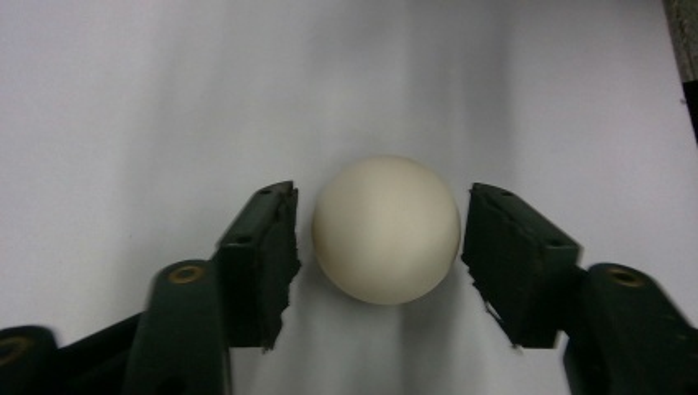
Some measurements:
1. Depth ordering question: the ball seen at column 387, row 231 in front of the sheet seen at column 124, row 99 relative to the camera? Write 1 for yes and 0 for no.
1
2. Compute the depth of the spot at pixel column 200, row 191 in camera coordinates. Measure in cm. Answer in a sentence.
From the viewpoint of this photo, the spot at pixel column 200, row 191 is 12.3cm away.
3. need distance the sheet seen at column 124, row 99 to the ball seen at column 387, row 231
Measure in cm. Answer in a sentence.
The sheet seen at column 124, row 99 and the ball seen at column 387, row 231 are 11.4cm apart.
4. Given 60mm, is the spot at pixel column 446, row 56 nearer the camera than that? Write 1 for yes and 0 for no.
0
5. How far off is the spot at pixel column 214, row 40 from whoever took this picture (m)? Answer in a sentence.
The z-distance from the camera to the spot at pixel column 214, row 40 is 0.141m.
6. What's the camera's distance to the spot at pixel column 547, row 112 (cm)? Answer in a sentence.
Relative to the camera, the spot at pixel column 547, row 112 sits at a depth of 13.5cm.
